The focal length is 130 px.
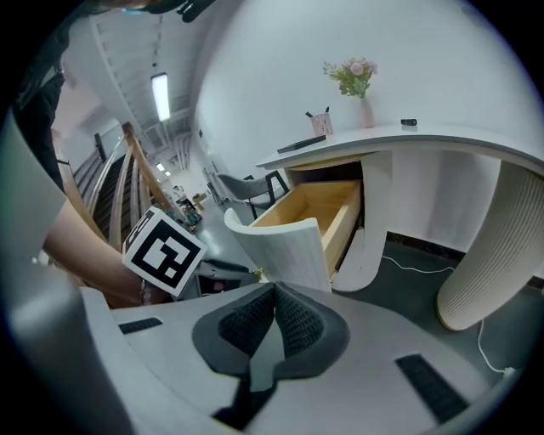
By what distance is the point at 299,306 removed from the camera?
69mm

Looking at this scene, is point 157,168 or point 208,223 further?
point 157,168

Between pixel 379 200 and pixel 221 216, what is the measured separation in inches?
116.53

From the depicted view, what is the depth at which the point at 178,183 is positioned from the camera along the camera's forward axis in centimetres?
391.4

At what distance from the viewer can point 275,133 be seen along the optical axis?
1.033 metres

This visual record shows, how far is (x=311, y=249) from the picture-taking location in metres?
0.162

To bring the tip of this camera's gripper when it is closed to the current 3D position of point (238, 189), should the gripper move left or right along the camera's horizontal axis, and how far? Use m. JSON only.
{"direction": "left", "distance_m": 0.274}

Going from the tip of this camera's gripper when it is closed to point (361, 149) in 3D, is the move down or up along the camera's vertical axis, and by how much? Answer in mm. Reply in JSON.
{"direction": "up", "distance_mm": 180}

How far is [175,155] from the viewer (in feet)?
11.928

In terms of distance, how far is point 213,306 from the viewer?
0.197ft

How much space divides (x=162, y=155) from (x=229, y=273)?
5.462 m

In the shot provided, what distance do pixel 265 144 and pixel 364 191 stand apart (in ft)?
3.802

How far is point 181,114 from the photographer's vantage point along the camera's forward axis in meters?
2.104

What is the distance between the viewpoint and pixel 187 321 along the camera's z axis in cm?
4.3

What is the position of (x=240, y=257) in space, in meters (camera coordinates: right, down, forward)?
(-0.375, 0.433, 1.365)

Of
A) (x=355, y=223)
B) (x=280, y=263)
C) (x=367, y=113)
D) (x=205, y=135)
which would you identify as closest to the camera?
(x=280, y=263)

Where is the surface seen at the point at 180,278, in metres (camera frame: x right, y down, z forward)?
(-0.093, 0.060, 0.105)

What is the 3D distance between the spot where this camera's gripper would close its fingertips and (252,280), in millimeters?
115

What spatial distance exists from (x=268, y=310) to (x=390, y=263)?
96.1cm

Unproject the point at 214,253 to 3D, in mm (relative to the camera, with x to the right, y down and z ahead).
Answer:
(-813, 477, 1638)

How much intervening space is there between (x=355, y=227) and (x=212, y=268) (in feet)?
1.237

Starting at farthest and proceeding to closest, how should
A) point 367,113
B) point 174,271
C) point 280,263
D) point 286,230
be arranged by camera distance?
1. point 367,113
2. point 280,263
3. point 286,230
4. point 174,271

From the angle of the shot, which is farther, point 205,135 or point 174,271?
point 205,135

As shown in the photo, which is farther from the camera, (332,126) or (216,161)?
(216,161)

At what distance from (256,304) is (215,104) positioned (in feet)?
7.630

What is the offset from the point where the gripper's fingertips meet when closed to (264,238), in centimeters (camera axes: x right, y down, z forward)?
(-0.6, -2.6, 7.1)

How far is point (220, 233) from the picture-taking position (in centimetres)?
211.5
